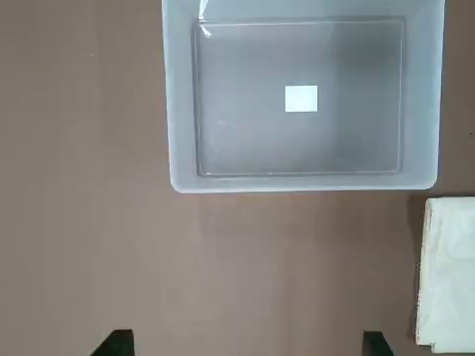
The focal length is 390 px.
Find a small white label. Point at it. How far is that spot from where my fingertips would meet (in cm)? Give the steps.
Where the fingertips would meet: pixel (250, 337), depth: about 15.6 cm
Small white label: pixel (301, 97), depth: about 55.4 cm
Forward = object depth - fingertip depth = 55.4 - 15.6 = 39.8 cm
Right of the fingertips: about 5.2 cm
Down from the fingertips: about -21.5 cm
Distance = sqrt(forward^2 + right^2 + down^2) = sqrt(39.8^2 + 5.2^2 + (-21.5)^2) = 45.5 cm
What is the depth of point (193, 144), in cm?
54.9
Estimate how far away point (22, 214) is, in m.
0.581
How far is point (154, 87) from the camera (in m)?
0.552
